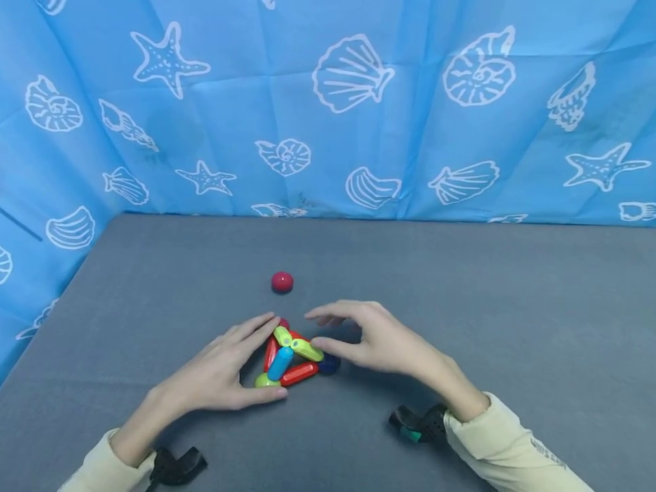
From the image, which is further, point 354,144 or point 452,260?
point 452,260

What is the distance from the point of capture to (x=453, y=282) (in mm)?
526

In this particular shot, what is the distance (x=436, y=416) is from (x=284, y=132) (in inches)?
17.17

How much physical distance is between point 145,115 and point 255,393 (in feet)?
1.523

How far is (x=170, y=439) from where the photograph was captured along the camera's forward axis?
14.90 inches

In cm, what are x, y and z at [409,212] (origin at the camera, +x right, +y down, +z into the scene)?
(14.4, -6.7, 60.3)

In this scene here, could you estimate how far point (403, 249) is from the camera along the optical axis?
0.571 meters

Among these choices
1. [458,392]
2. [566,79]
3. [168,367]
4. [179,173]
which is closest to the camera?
[458,392]

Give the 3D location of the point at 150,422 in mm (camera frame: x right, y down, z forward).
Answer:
(-180, 199, 310)

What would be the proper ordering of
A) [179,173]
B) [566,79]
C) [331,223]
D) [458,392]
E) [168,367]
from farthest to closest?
1. [331,223]
2. [179,173]
3. [168,367]
4. [566,79]
5. [458,392]

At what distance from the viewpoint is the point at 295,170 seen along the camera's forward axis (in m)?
0.533

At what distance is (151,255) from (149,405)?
0.347m

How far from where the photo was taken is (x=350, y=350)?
0.368m

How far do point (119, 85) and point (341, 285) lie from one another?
46.1 cm

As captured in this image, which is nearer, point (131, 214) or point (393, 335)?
point (393, 335)

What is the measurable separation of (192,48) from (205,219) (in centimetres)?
34.8

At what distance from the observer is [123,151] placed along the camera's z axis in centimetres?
51.9

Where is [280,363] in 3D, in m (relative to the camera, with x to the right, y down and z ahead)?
(-0.058, 0.158, 0.388)

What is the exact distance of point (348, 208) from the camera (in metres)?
0.602

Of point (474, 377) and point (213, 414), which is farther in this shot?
point (474, 377)

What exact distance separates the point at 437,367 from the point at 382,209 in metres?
0.325

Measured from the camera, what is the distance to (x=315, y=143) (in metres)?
0.498

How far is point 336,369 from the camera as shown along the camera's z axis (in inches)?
16.92
